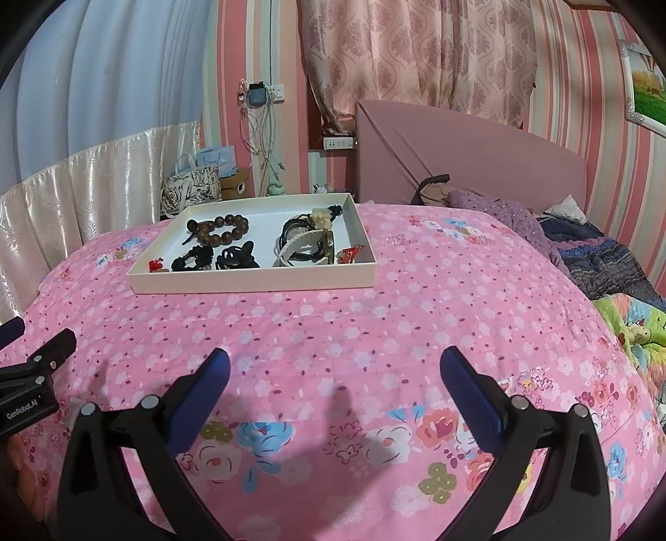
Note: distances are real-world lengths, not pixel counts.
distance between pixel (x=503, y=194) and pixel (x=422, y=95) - 74.9 cm
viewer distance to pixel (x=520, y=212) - 88.0 cm
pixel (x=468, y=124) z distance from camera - 108.0 cm
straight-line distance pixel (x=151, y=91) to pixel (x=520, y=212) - 146.7 cm
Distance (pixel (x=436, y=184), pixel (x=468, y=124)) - 43.9 cm
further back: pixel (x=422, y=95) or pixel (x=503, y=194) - pixel (x=503, y=194)
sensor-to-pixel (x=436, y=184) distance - 115.4 cm
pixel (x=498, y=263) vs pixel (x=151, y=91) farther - pixel (x=151, y=91)
